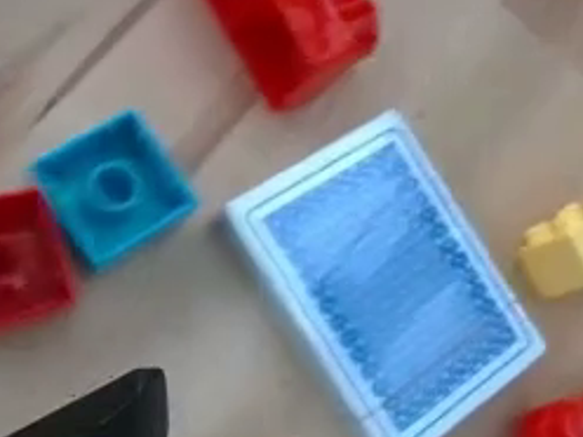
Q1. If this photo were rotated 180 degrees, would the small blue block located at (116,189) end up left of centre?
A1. no

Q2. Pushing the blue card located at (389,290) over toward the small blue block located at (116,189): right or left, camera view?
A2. left

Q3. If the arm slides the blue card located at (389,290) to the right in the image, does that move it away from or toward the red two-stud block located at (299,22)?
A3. away from

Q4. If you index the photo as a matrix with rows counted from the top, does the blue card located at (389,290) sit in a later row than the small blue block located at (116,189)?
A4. yes

